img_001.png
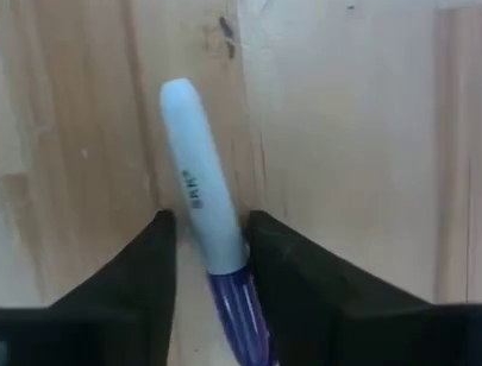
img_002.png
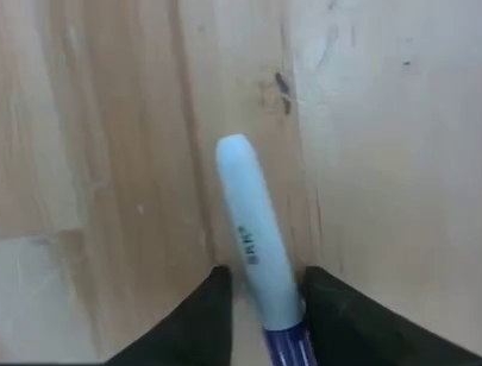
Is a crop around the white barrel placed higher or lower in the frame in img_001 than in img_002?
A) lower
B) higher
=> B
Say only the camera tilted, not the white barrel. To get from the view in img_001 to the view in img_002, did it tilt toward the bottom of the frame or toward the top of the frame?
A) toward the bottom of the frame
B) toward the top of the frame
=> B
